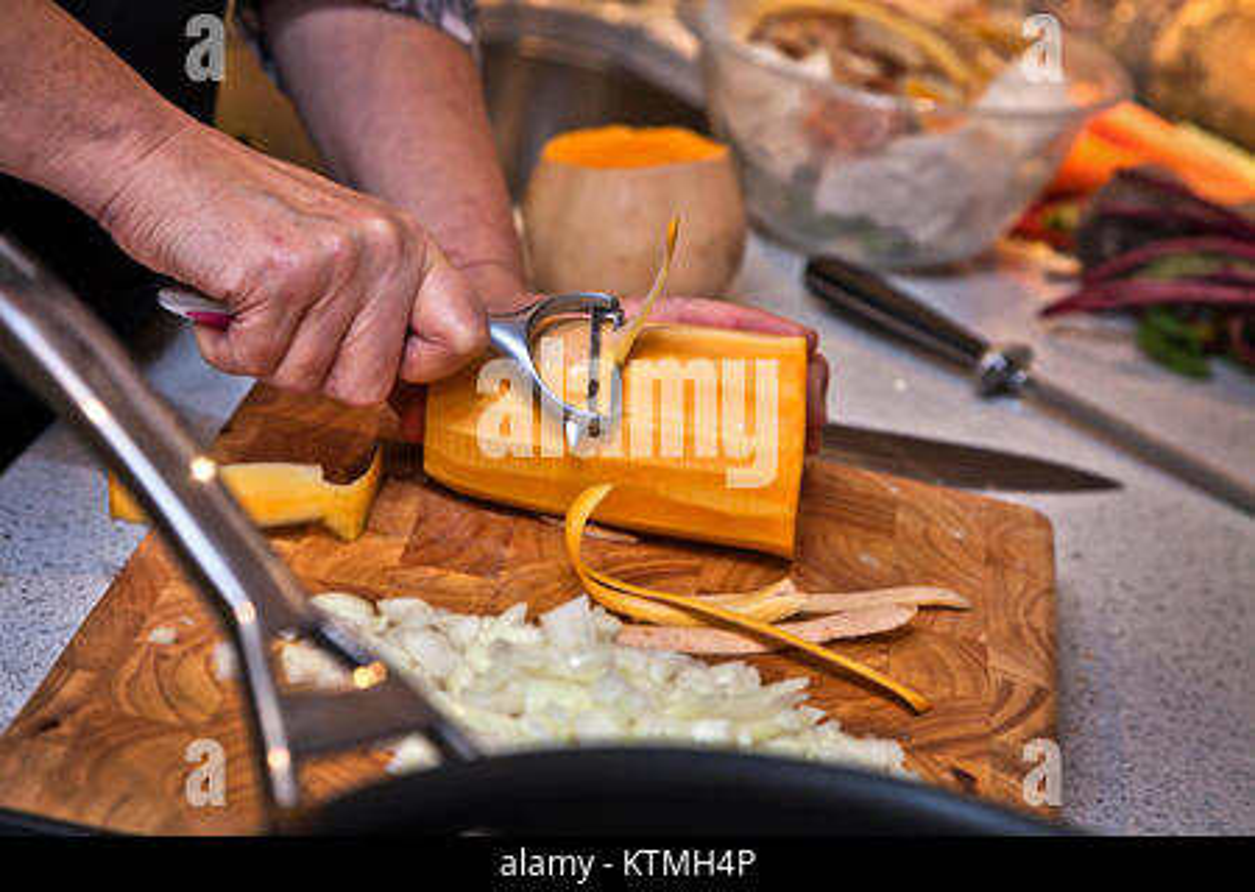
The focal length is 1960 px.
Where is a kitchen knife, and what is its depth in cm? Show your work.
Pixel: (955, 464)
Edge pixels: (821, 441), (1116, 486)
Size in pixels = sqrt((1116 - 821)^2 + (486 - 441)^2) = 298 px
Real size: about 12.9 cm
Depth = focal length * real size / size in pixels = 1960 * 12.9 / 298 = 84.8 cm
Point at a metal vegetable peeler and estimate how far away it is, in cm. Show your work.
Pixel: (503, 341)
Edge pixels: (157, 296), (614, 374)
Size in pixels = sqrt((614 - 157)^2 + (374 - 296)^2) = 464 px
Real size: about 16.7 cm
Depth = focal length * real size / size in pixels = 1960 * 16.7 / 464 = 70.5 cm
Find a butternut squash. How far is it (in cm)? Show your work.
Pixel: (659, 444)
Edge pixels: (425, 439), (804, 439)
Size in pixels = 804 - 425 = 379 px
Real size: about 13.8 cm
Depth = focal length * real size / size in pixels = 1960 * 13.8 / 379 = 71.4 cm
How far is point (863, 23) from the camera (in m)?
1.012
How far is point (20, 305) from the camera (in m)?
0.519
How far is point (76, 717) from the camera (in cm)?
61.3
